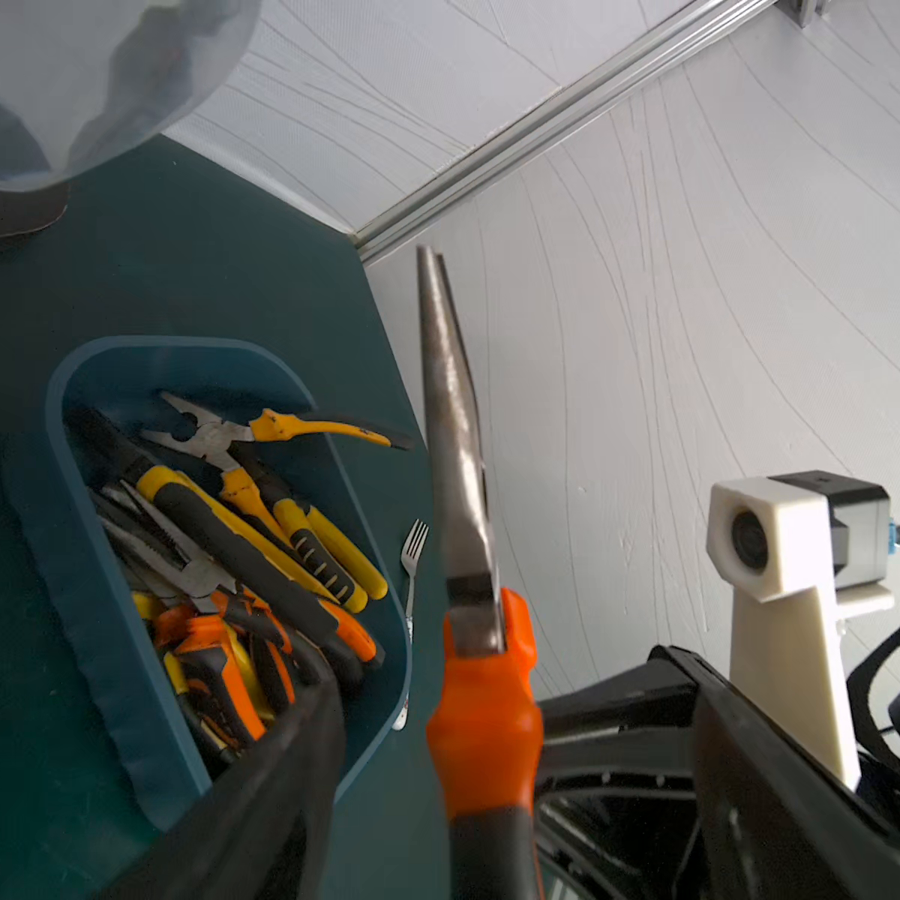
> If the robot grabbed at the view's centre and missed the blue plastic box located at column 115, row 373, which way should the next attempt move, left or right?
left
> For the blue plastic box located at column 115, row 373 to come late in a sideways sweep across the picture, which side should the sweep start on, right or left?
right
